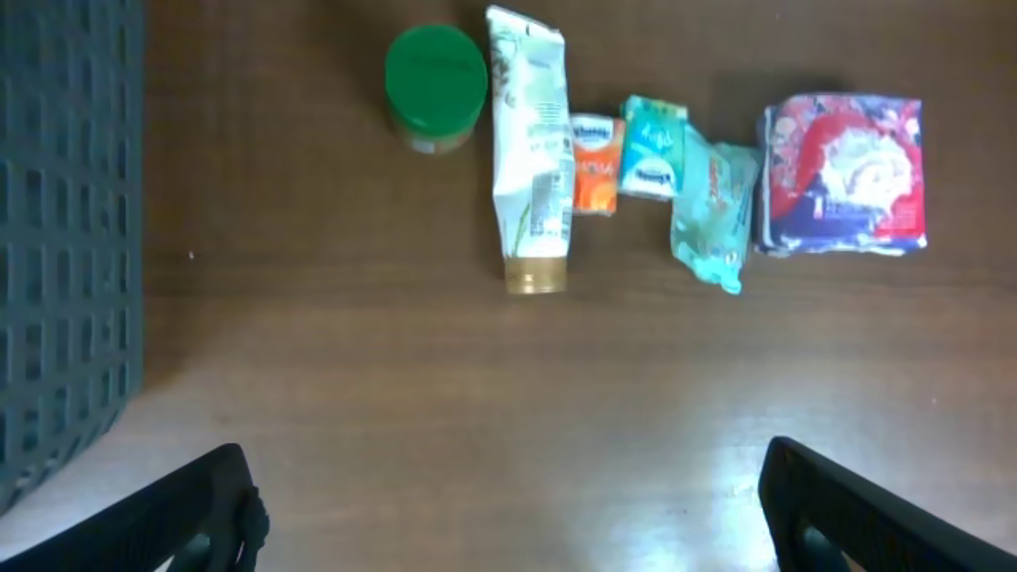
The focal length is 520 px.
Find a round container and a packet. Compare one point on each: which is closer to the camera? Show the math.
Round container: at (436, 69), depth ≈ 32.9 cm
Packet: at (598, 132), depth ≈ 40.7 cm
Compare the depths: 32.9 < 40.7
Closer to the camera: round container
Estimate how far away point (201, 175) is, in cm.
38.5
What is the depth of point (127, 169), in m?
0.351
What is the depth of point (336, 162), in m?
0.401
